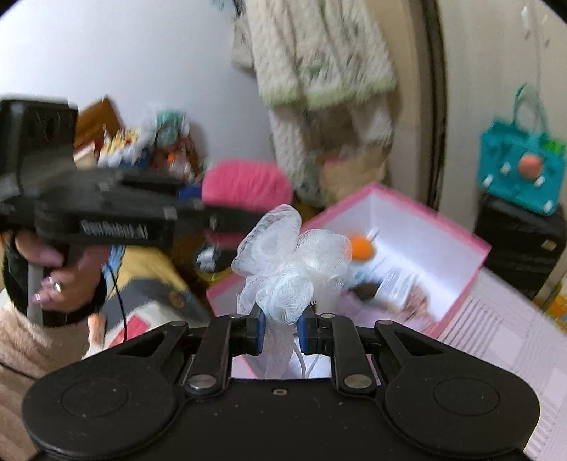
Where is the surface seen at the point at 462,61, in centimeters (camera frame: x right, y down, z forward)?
(61.3, -61.4, 55.2)

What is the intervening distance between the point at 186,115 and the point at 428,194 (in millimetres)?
1303

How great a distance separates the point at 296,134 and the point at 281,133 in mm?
58

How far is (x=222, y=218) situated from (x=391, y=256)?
1.099 ft

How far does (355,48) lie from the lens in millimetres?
766

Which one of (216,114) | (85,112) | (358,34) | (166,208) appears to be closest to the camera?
(166,208)

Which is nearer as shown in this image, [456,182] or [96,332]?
[96,332]

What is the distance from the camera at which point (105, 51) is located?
781mm

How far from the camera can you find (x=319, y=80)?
2.512 ft

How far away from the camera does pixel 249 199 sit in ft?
0.558

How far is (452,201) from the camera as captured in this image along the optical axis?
0.948 metres

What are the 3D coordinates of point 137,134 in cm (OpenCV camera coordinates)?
(-62.4, -49.1, 96.9)

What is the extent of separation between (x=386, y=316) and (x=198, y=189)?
0.253m

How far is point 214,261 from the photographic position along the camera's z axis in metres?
1.077

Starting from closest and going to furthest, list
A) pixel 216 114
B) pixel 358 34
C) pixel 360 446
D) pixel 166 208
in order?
pixel 360 446
pixel 166 208
pixel 358 34
pixel 216 114

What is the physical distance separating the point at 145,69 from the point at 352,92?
973 millimetres

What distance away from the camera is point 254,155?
5.010 feet

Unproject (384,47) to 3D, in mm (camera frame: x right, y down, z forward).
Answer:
(404, -758, 740)

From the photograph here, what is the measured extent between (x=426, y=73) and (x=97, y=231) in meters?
1.247

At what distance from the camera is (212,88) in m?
1.187

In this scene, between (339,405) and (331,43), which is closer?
(339,405)

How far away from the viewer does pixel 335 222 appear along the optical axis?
14.74 inches

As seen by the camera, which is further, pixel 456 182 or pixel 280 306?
pixel 456 182
